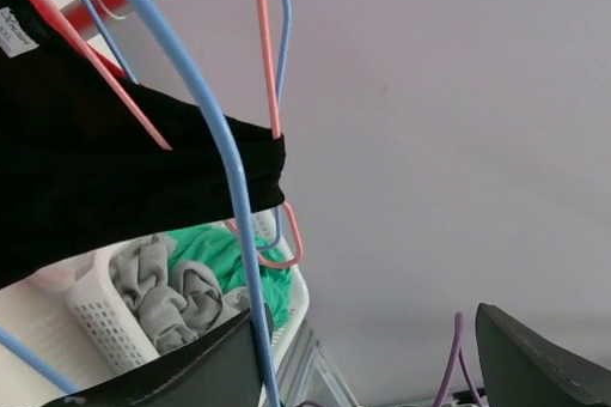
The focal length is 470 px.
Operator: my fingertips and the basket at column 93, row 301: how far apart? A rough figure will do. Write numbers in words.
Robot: Four hundred fifteen millimetres.
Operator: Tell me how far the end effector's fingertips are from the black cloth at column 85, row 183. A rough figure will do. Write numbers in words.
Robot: Two hundred thirty-two millimetres.
